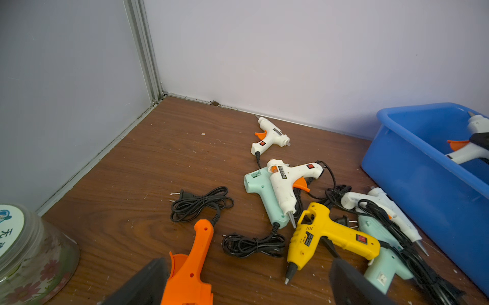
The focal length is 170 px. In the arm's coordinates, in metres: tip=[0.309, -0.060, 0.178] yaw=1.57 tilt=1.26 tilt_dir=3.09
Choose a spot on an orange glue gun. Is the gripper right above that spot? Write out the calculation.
Orange glue gun: pixel (193, 264)
Going straight down, the gripper lands: below the image
Error right in the image ≈ -0.042 m
Error up in the image ≈ 0.040 m
Image right, in the arm's axes = (cos(yaw), sin(yaw)) = (cos(1.57), sin(1.57)) = (0.001, 1.000)
Image up, in the arm's axes = (-sin(yaw), cos(yaw)) = (-1.000, 0.001)
Move = error right × image right + error up × image up = -0.042 × (0.001, 1.000) + 0.040 × (-1.000, 0.001) = (-0.040, -0.042) m
Target = tip + move = (0.309, -0.060) + (-0.040, -0.042) = (0.269, -0.102) m
Distance to move = √((-0.040)² + (-0.042)²) = 0.058 m
Lined up (within 0.02 m)? 0.058 ≥ 0.02, so no
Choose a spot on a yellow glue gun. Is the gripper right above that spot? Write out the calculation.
Yellow glue gun: pixel (325, 232)
Going straight down, the gripper lands: below the image
Error right in the image ≈ 0.147 m
Error up in the image ≈ 0.087 m
Image right, in the arm's axes = (cos(yaw), sin(yaw)) = (cos(1.57), sin(1.57)) = (0.001, 1.000)
Image up, in the arm's axes = (-sin(yaw), cos(yaw)) = (-1.000, 0.001)
Move = error right × image right + error up × image up = 0.147 × (0.001, 1.000) + 0.087 × (-1.000, 0.001) = (-0.087, 0.147) m
Target = tip + move = (0.309, -0.060) + (-0.087, 0.147) = (0.222, 0.087) m
Distance to move = √((-0.087)² + 0.147²) = 0.171 m
Lined up (within 0.02 m)? 0.171 ≥ 0.02, so no
